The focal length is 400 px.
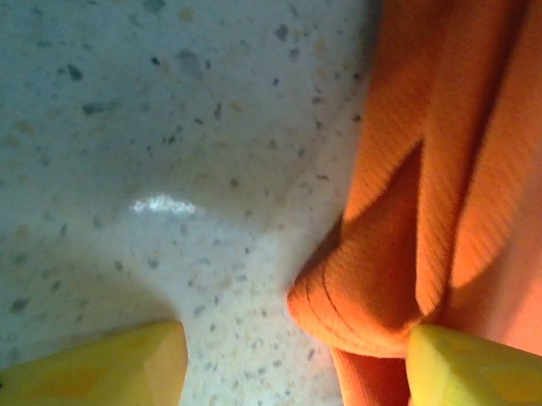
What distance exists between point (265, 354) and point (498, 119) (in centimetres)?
8.6

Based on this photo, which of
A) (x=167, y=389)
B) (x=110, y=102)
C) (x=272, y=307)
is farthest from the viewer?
(x=272, y=307)

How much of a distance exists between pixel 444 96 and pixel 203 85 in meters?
0.047

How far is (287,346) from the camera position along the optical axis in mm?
118

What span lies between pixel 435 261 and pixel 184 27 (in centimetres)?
6.7

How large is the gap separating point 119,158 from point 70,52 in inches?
0.71

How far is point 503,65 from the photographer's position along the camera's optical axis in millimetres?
75

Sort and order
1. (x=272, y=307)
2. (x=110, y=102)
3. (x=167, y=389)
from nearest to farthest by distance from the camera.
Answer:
(x=110, y=102) → (x=167, y=389) → (x=272, y=307)

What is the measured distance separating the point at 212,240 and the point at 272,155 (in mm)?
22

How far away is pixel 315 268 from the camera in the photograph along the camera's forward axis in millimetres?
101

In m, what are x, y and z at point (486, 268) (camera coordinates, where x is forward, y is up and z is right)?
(0.081, -0.014, 0.045)

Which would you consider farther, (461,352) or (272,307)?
(272,307)

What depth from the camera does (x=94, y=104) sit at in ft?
0.204

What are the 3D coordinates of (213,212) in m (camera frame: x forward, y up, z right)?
(0.082, -0.002, -0.012)

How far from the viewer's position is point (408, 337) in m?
0.093

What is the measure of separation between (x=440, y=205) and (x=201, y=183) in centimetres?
4.9

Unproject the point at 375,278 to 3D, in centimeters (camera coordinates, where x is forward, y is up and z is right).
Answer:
(9.1, -1.8, 2.4)

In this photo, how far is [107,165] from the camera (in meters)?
0.068

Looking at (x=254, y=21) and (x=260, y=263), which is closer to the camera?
(x=254, y=21)

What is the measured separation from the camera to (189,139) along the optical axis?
7.2 centimetres

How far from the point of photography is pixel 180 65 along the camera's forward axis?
6.5cm

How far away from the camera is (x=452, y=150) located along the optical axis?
0.259 feet

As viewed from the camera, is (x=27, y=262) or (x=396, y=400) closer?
(x=27, y=262)
